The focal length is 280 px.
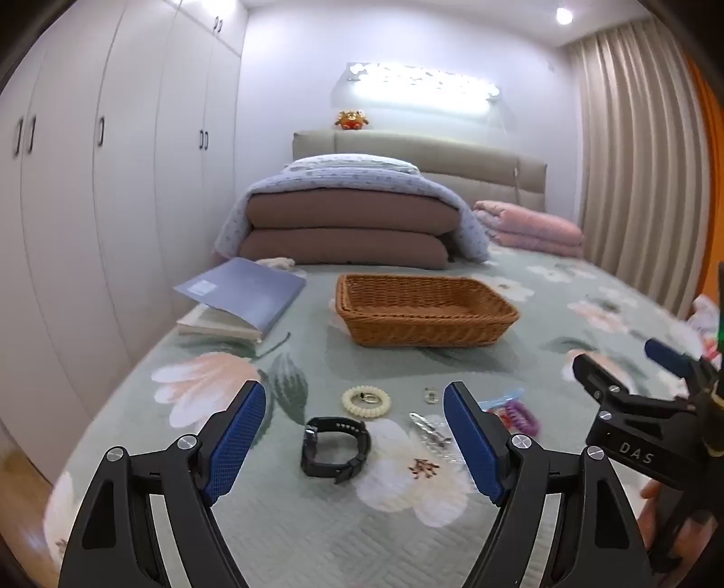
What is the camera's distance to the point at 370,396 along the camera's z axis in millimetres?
284

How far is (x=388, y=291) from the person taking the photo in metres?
0.42

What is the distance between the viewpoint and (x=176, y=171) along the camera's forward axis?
110.5cm

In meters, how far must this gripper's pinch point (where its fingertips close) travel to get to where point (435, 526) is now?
0.14

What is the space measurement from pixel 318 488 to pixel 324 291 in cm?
36.2

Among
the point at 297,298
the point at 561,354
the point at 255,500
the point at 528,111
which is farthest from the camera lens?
the point at 528,111

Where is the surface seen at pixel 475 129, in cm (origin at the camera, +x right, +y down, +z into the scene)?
(81.0, -122.7, 148.6)

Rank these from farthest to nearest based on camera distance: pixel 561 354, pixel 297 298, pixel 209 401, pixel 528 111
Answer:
pixel 528 111 > pixel 297 298 > pixel 561 354 > pixel 209 401

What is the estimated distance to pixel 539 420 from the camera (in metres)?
0.23

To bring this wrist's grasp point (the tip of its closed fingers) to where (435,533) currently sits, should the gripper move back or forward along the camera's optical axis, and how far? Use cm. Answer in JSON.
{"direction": "forward", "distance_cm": 2.2}

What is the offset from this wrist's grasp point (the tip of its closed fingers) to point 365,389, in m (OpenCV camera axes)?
(0.010, 0.052, 0.163)

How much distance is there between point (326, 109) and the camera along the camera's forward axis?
1565 mm

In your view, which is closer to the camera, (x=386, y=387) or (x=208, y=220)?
(x=386, y=387)

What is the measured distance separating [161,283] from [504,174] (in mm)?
1823

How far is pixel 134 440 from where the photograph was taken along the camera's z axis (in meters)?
0.21

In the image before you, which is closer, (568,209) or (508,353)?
(508,353)

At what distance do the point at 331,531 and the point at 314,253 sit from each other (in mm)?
580

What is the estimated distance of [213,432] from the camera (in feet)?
0.25

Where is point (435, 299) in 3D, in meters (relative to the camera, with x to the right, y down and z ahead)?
(0.123, -0.015, 0.424)

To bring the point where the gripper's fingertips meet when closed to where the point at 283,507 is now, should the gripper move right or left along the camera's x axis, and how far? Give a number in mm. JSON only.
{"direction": "left", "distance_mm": 58}

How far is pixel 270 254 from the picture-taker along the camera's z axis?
0.67m

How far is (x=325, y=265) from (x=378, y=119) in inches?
56.60

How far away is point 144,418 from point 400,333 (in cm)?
33.6

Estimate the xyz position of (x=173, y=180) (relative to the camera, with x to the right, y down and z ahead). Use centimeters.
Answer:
(-94.4, -66.8, 110.6)

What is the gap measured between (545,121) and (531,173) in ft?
1.82

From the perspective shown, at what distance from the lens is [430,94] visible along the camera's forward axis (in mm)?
1480

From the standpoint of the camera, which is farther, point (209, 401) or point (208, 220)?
point (208, 220)
